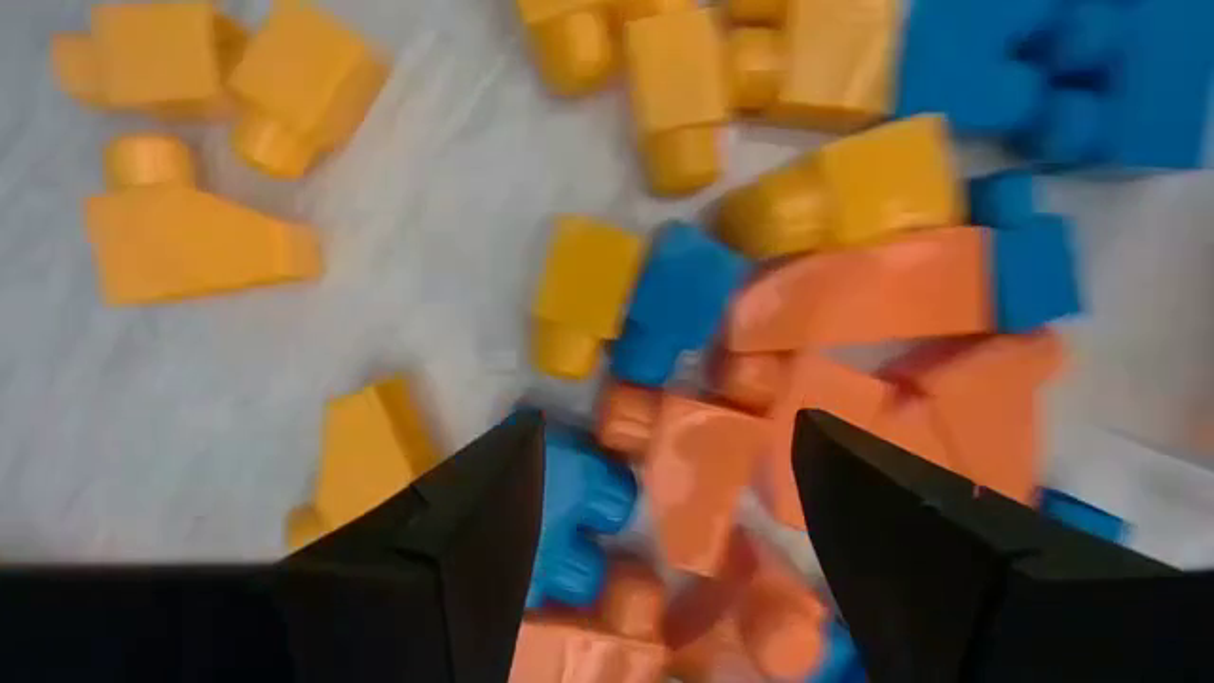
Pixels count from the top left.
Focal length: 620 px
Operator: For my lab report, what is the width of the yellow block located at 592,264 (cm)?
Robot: 3.1 centimetres
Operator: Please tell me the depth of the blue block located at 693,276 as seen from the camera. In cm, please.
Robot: 21.9 centimetres
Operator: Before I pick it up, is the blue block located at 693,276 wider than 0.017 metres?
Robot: yep
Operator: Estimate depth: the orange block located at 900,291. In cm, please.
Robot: 22.2 centimetres
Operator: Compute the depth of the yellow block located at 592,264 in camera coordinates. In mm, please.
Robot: 217 millimetres
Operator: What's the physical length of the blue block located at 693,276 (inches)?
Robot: 2.3 inches
